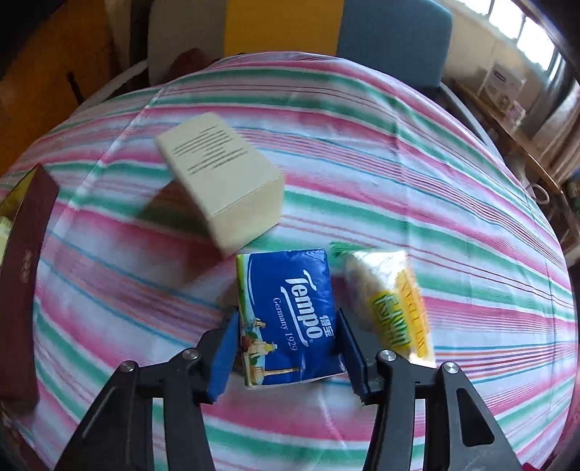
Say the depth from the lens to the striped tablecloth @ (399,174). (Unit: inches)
7
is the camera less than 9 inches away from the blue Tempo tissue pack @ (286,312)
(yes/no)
yes
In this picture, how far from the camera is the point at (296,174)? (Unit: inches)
7
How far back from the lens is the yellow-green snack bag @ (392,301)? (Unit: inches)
4
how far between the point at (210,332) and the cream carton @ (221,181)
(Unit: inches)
3
